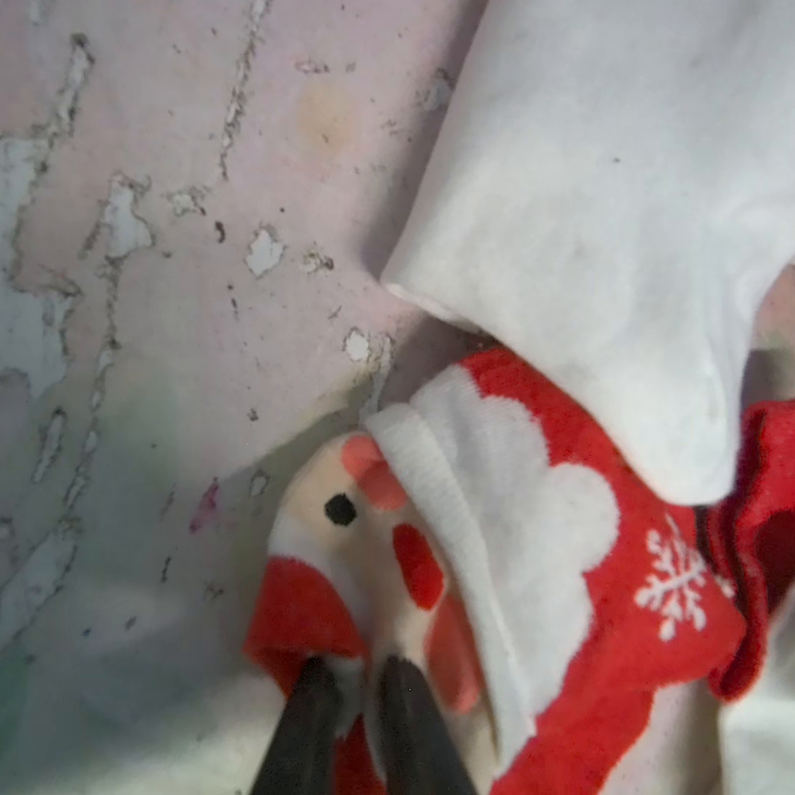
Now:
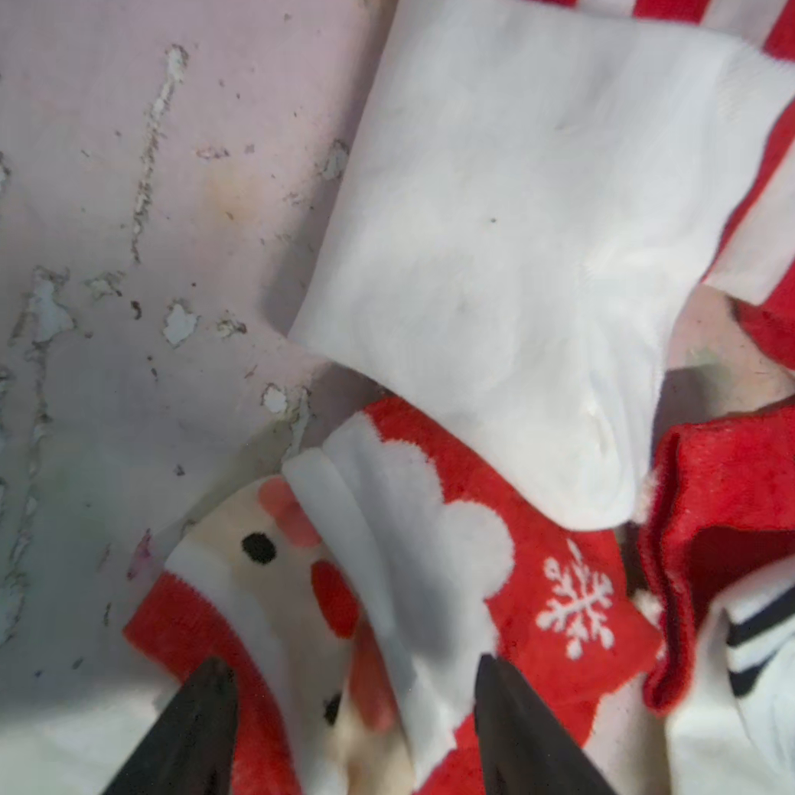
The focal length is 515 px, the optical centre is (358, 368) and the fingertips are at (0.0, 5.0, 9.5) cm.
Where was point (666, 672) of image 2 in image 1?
[736, 659]
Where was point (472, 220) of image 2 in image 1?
[594, 159]
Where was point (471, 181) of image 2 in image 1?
[595, 116]
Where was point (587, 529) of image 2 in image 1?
[684, 502]
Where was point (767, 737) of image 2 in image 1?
out of view
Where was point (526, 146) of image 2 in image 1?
[657, 82]
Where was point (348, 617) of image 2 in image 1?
[431, 587]
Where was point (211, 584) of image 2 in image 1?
[288, 548]
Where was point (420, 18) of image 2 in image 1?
out of view
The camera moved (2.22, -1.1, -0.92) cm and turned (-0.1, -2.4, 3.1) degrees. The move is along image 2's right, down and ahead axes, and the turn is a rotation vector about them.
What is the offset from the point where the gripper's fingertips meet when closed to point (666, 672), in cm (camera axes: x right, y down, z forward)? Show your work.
In image 1: (736, 659)
Lens distortion: small
With the camera's turn undone = (736, 659) rotated by (0.1, 2.4, -3.1) degrees = (786, 645)
Parallax in x = 786 - 666 = 120 px
Pixels from centre = 786 - 358 = 428 px
Depth = (focal length * move right - pixels from centre * move ahead) / parallax = (515 * 2.22 - 428 * (-0.92)) / 120 = (1143.3 - (-393.76)) / 120 = 1537.06 / 120 = 12.8 cm
Right of the camera: about 7.7 cm
Down from the camera: about 7.1 cm
Offset = (right, down, depth) - fingertips = (7.7, 7.1, 12.8) - (0.0, 5.0, 9.5) = (7.7, 2.1, 3.3) cm
Between the fingers? no
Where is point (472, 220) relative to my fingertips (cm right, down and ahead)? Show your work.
In image 1: (594, 159)
Lens distortion: small
With the camera's turn undone = (594, 159) rotated by (0.1, 2.4, -3.1) degrees = (609, 140)
Parallax in x = 609 - 472 = 137 px
Pixels from centre = 609 - 358 = 251 px
Depth = (focal length * move right - pixels from centre * move ahead) / parallax = (515 * 2.22 - 251 * (-0.92)) / 137 = (1143.3 - (-230.92)) / 137 = 1374.22 / 137 = 10.0 cm
Right of the camera: about 2.2 cm
Down from the camera: about -2.7 cm
Offset = (right, down, depth) - fingertips = (2.2, -2.7, 10.0) - (0.0, 5.0, 9.5) = (2.2, -7.7, 0.5) cm
Between the fingers? no
